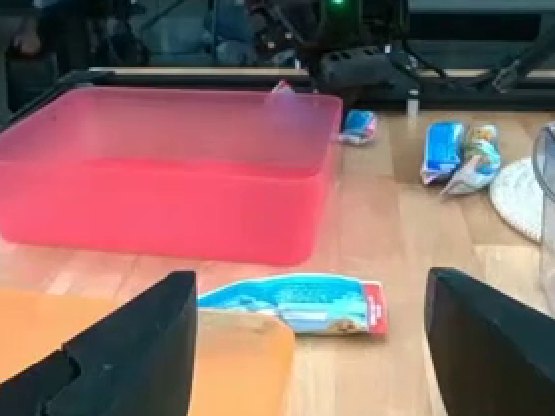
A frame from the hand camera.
**What depth would a depth sensor at the camera report for the spot at column 153, row 165? [millimetres] Leave out the unit.**
601

**What depth would a depth sensor at the camera report for the spot at column 16, row 48? [millimetres] Leave out the unit.**
2201

**What depth would a depth sensor at the camera report for the spot at column 211, row 343? [millimetres] Leave out the unit.**
280

**What depth would a depth sensor at the camera report for the spot at column 26, row 125? [millimetres] Leave out the unit.**
518

**What depth would a depth sensor at the camera report for the spot at column 254, row 339? [millimetres] Leave out the unit.**
278

**What depth would a depth sensor at the camera report for the spot at column 159, row 365? [millimetres] Leave out the unit.**
78

**How far away does the spot at column 92, row 189 sit from the point where this was shot? [millimetres] Leave out the unit.**
438

